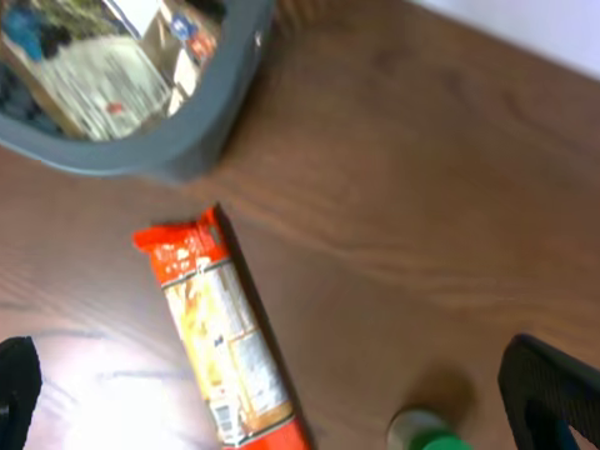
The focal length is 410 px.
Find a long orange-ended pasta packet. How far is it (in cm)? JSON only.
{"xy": [219, 338], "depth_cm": 42.7}
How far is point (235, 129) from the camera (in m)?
0.495
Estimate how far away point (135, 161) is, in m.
0.218
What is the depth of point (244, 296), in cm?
44.8
